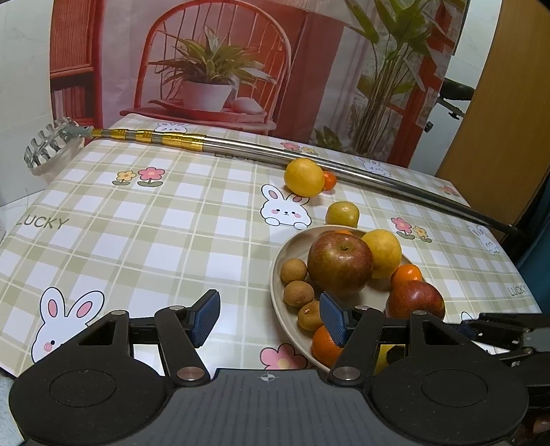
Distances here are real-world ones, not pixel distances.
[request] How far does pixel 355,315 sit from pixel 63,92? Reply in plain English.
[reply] Around 35.9 inches, point to point.
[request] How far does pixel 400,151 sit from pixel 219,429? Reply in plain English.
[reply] Around 37.5 inches, point to point.
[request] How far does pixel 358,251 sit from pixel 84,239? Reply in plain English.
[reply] Around 11.7 inches, point to point.
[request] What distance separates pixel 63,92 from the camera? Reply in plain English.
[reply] 21.1 inches.
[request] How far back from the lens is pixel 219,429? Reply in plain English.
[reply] It's roughly 1.6 inches from the lens.
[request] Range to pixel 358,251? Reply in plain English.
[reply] About 9.4 inches from the camera.
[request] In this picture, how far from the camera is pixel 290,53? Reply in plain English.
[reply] Approximately 24.0 inches.
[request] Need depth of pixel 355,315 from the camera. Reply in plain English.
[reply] Maybe 4.0 inches.
